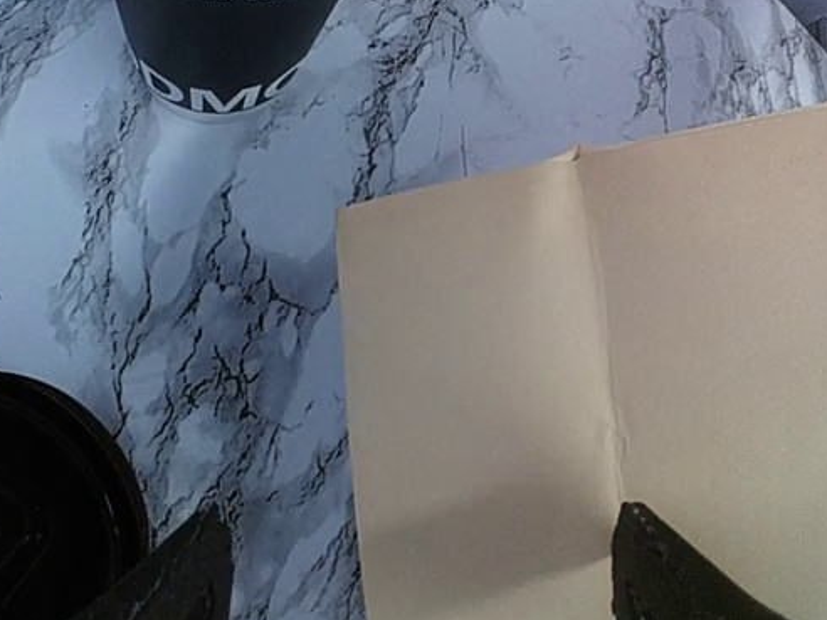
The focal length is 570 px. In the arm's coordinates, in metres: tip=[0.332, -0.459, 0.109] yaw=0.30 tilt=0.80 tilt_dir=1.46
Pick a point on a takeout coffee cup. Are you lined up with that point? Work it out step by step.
Takeout coffee cup: at (224, 12)
Spot straight below the gripper: (315, 481)
Offset right in the picture ≈ -0.044 m
Offset up in the picture ≈ 0.116 m
Picture right, in the arm's axes = (cos(yaw), sin(yaw)) = (cos(0.30), sin(0.30)) = (0.955, 0.296)
Picture up, in the arm's axes = (-sin(yaw), cos(yaw)) = (-0.296, 0.955)
Move = offset right · picture right + offset up · picture up = -0.044 · (0.955, 0.296) + 0.116 · (-0.296, 0.955) = (-0.076, 0.098) m
New position = tip + move = (0.332, -0.459) + (-0.076, 0.098) = (0.256, -0.361) m
Distance to move = √((-0.076)² + 0.098²) = 0.124 m
Lined up (within 0.02 m)? 0.124 ≥ 0.02, so no
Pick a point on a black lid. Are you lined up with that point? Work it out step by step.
Black lid: at (7, 516)
Spot straight below the gripper: (315, 481)
Offset right in the picture ≈ -0.096 m
Offset up in the picture ≈ -0.011 m
Picture right, in the arm's axes = (cos(yaw), sin(yaw)) = (cos(0.30), sin(0.30)) = (0.955, 0.296)
Picture up, in the arm's axes = (-sin(yaw), cos(yaw)) = (-0.296, 0.955)
Move = offset right · picture right + offset up · picture up = -0.096 · (0.955, 0.296) + (-0.011) · (-0.296, 0.955) = (-0.088, -0.039) m
New position = tip + move = (0.332, -0.459) + (-0.088, -0.039) = (0.244, -0.498) m
Distance to move = √((-0.088)² + (-0.039)²) = 0.096 m
Lined up (within 0.02 m)? 0.096 ≥ 0.02, so no
